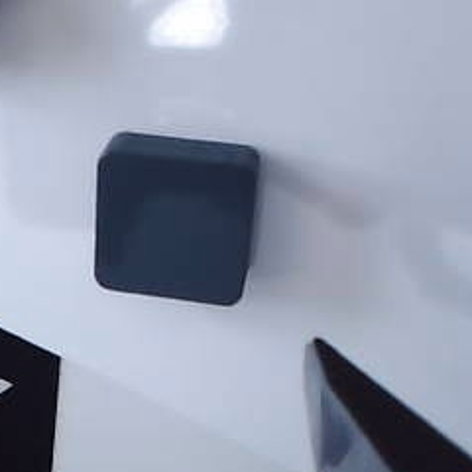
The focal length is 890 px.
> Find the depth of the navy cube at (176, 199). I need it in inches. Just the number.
6.8
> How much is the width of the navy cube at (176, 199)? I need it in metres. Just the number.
0.030
